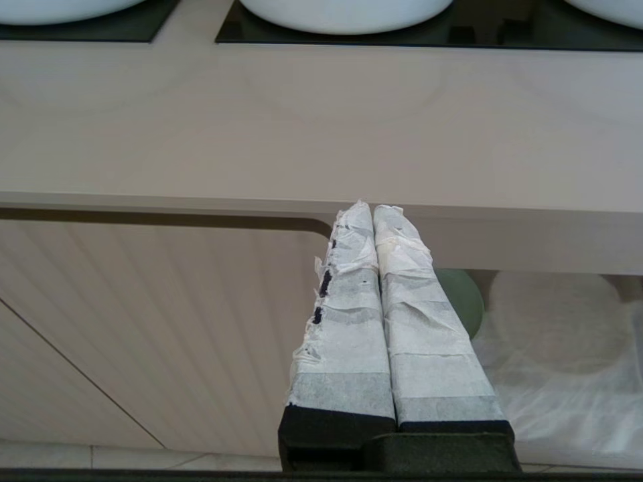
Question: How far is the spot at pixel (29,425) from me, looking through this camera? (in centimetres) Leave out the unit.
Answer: 94

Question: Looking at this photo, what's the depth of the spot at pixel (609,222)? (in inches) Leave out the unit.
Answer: 14

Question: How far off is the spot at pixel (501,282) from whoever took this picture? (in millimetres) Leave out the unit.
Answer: 789

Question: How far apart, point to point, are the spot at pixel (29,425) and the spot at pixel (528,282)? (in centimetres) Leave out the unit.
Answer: 107

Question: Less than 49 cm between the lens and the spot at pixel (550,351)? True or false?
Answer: False.

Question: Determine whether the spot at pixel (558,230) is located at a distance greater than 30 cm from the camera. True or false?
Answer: True.

